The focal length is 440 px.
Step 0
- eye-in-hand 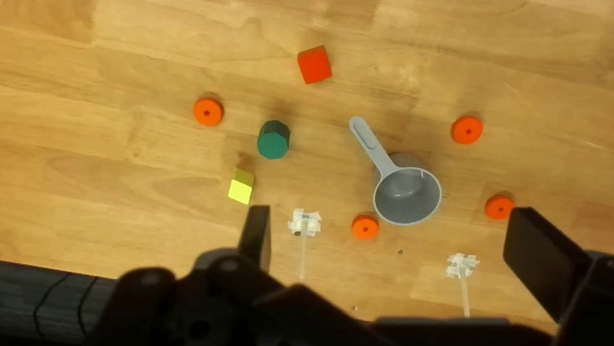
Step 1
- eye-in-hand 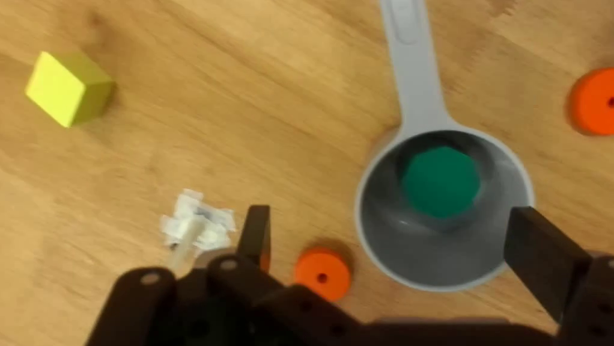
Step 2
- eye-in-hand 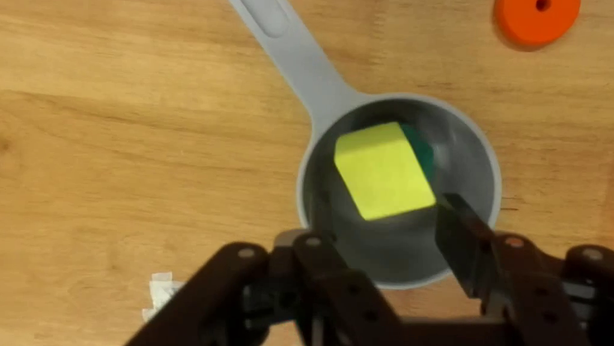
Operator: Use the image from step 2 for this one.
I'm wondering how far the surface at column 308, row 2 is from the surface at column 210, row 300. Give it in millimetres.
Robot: distance from the surface at column 210, row 300 to the surface at column 308, row 2 is roughly 174 mm
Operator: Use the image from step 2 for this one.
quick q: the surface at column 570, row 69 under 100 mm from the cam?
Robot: No
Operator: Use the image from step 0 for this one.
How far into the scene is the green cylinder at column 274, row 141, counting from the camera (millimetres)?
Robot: The camera sees the green cylinder at column 274, row 141 at a depth of 528 mm.
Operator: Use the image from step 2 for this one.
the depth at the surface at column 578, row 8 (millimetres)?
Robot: The surface at column 578, row 8 sits 211 mm from the camera.
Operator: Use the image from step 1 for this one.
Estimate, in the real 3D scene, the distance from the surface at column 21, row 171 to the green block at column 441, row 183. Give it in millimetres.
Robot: The Euclidean distance from the surface at column 21, row 171 to the green block at column 441, row 183 measures 269 mm.
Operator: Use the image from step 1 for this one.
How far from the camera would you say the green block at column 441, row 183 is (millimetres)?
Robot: The green block at column 441, row 183 lies at roughly 235 mm from the camera.
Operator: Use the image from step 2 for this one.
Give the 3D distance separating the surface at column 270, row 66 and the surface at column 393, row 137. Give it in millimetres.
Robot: The distance separating the surface at column 270, row 66 and the surface at column 393, row 137 is roughly 92 mm.
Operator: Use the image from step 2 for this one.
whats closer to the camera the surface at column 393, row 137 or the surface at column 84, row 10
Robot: Between the surface at column 393, row 137 and the surface at column 84, row 10, the one that comes first in depth is the surface at column 393, row 137.
